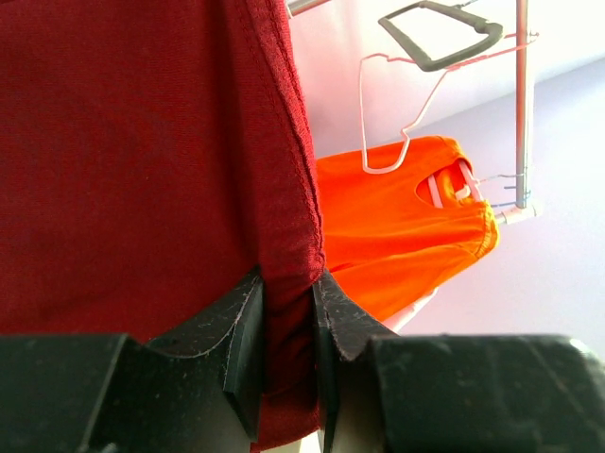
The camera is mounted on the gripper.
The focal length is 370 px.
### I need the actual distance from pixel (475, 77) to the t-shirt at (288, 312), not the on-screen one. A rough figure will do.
Roughly 897 mm

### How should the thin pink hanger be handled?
Grip it lightly and lift it clear of the rail so it doesn't bend or snag.

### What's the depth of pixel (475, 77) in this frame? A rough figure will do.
Roughly 832 mm

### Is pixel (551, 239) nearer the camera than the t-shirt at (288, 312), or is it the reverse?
The t-shirt at (288, 312)

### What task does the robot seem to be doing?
Handling clothes at a hanging rack

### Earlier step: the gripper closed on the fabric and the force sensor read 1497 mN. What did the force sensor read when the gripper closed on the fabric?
The force sensor read 1497 mN.

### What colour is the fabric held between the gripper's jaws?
Dark red

